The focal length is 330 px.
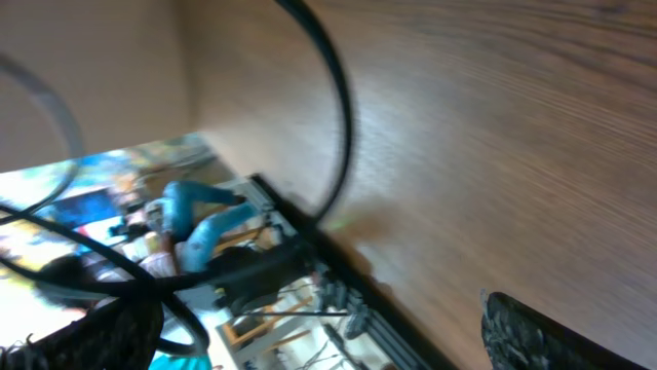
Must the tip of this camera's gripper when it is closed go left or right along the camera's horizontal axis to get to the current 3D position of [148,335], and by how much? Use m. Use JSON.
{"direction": "left", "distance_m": 0.047}

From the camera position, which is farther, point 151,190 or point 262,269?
point 151,190

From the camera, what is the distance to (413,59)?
0.947 ft

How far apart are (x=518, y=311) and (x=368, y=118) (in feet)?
0.964

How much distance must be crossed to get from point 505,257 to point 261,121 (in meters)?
0.415

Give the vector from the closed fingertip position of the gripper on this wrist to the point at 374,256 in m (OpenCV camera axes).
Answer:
(0.062, 0.057, 0.330)

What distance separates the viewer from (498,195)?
0.265m

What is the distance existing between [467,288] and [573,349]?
28.2 cm

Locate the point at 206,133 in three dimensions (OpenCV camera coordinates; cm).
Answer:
(-28.7, -12.5, 80.6)

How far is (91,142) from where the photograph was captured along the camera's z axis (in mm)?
777

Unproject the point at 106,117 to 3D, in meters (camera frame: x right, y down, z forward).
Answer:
(-0.511, -0.156, 0.769)

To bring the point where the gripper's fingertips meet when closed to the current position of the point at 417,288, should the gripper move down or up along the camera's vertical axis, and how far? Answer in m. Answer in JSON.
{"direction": "down", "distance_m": 0.083}

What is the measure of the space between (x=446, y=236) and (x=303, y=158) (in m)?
0.240

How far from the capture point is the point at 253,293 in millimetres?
433

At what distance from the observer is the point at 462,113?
0.268 metres

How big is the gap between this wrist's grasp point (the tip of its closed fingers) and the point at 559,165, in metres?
0.210

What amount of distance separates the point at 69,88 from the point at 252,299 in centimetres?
63.0

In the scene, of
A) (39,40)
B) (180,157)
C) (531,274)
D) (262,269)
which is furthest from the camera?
(180,157)

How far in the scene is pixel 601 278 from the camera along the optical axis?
0.737ft

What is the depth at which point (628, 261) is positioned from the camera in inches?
8.25

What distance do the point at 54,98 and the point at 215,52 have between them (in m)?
0.373

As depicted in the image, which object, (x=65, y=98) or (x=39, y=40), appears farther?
(x=65, y=98)

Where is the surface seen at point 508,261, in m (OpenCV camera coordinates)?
(0.153, 0.064, 0.276)

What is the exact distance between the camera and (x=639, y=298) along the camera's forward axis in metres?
0.211

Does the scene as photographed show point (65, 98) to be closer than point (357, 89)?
No

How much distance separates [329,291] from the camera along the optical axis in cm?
47.4

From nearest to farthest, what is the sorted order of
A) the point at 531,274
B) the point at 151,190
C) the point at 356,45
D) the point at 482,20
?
the point at 482,20, the point at 531,274, the point at 356,45, the point at 151,190
